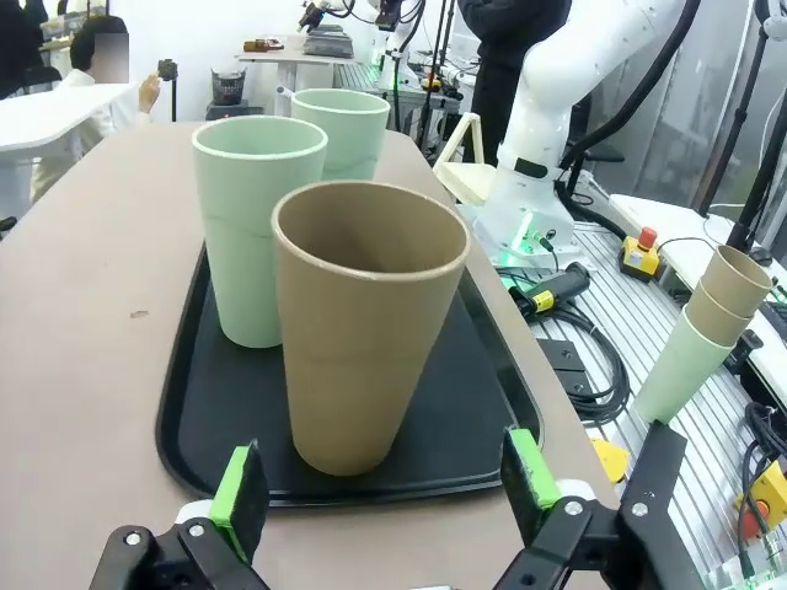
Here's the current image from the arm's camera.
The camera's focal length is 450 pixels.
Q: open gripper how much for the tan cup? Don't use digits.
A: Seven centimetres
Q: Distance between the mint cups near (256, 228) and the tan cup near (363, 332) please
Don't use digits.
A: Twelve centimetres
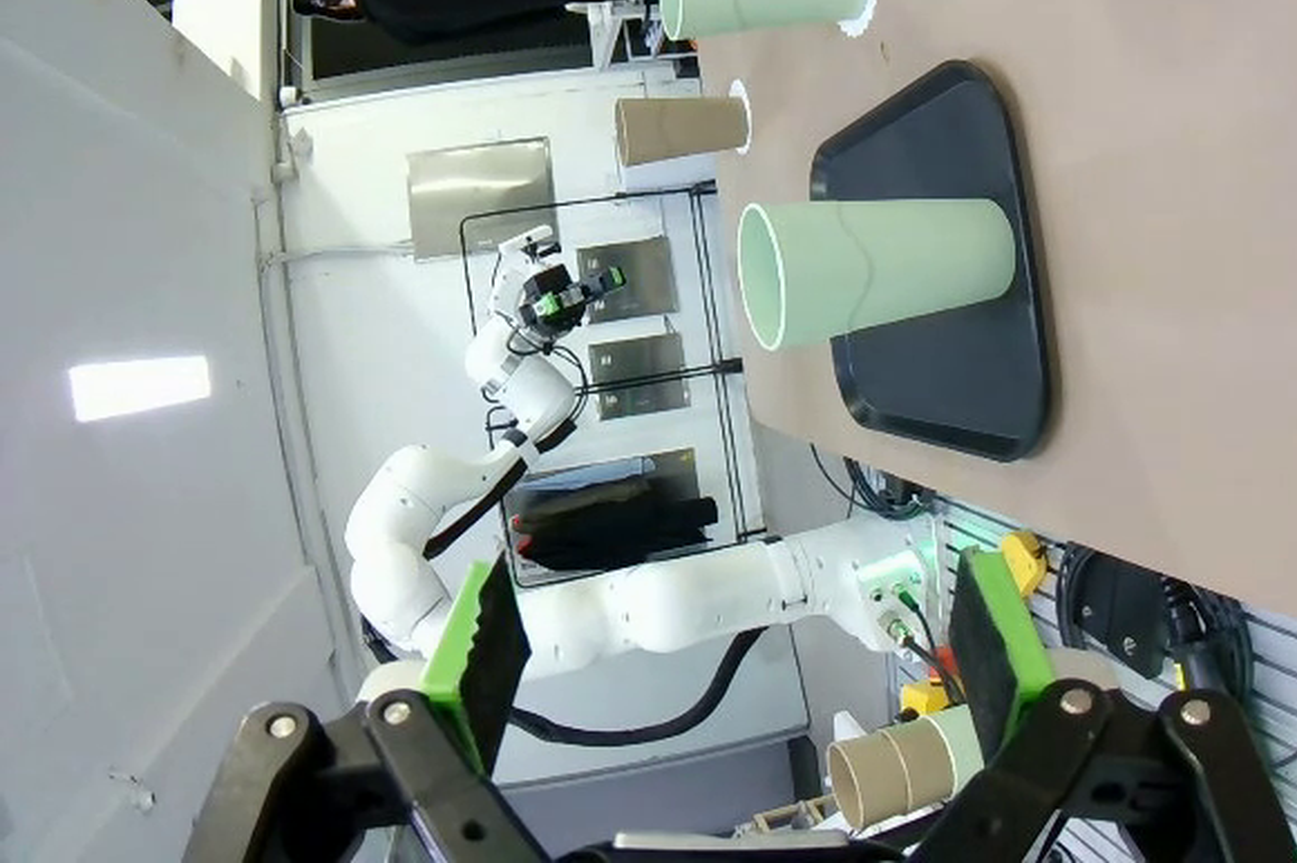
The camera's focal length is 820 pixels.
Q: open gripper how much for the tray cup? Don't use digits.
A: Seven centimetres
